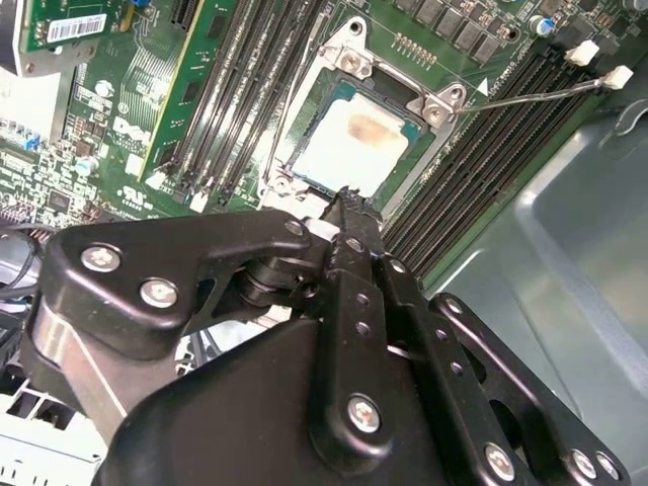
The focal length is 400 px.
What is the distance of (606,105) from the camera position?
0.615ft

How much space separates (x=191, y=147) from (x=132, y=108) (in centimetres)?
3.4

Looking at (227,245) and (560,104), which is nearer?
(227,245)

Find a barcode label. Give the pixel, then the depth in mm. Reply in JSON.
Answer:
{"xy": [76, 26], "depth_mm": 138}

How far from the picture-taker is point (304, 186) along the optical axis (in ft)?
0.706

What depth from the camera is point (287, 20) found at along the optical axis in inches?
6.87

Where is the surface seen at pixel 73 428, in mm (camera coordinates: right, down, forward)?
(-145, 110, 232)

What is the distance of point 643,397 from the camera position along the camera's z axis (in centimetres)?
12.4

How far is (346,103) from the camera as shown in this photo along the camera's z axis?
7.35 inches

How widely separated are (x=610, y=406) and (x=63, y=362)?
0.157 meters

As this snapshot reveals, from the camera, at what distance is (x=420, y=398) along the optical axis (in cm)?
8.1

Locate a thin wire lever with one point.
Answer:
(540, 97)

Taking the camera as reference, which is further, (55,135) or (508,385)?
(55,135)

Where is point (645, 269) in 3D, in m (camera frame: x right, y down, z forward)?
(0.116, 0.010, 0.143)

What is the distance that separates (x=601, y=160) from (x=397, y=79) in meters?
0.101

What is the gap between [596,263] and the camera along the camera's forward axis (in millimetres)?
161

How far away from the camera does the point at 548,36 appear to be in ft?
0.566

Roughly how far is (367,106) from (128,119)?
12.1cm

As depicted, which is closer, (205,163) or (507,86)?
(507,86)
